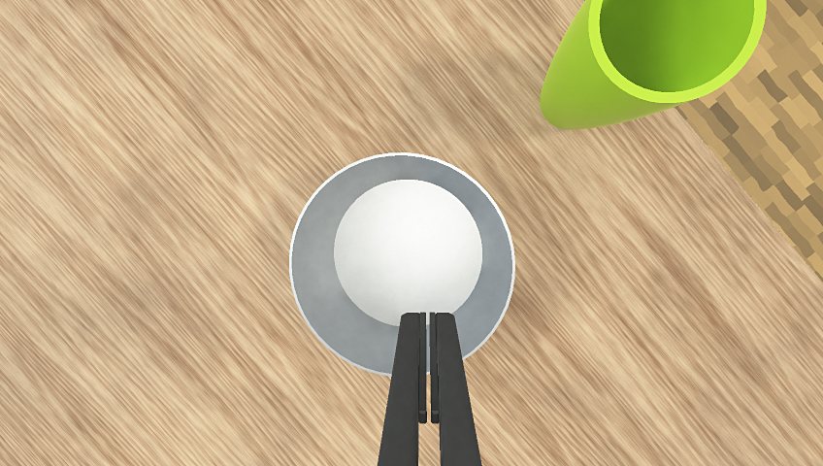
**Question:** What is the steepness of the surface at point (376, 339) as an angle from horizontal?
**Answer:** 76°

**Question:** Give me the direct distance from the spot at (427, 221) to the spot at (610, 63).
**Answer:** 0.160 metres

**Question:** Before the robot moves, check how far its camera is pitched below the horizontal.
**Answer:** 83°

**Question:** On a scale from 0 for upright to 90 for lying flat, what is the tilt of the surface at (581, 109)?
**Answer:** 5°

